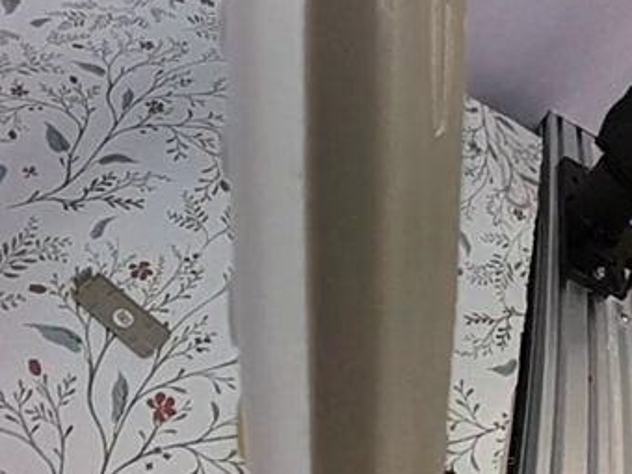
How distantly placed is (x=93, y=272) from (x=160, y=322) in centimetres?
4.8

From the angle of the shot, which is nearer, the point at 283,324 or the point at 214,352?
the point at 283,324

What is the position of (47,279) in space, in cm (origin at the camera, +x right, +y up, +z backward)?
(-14.8, -2.6, -33.0)

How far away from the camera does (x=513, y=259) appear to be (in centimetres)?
49.9

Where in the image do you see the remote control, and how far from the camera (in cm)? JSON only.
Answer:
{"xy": [348, 147], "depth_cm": 4.6}

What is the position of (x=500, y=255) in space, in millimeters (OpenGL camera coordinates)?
(149, -16, -497)

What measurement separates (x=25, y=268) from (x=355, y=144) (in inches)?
12.91

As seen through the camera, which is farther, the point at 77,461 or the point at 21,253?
the point at 21,253

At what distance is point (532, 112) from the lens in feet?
2.47

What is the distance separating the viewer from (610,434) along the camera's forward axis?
15.54 inches

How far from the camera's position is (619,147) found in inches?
19.46

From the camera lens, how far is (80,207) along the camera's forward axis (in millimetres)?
375

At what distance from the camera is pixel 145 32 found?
21.21 inches

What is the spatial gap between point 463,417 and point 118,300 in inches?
8.37

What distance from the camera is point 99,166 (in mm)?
405

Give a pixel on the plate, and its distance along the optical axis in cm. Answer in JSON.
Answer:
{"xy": [119, 313], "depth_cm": 33.2}

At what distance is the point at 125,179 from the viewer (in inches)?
15.98

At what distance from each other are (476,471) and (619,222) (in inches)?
11.92

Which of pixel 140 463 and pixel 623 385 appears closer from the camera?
pixel 140 463
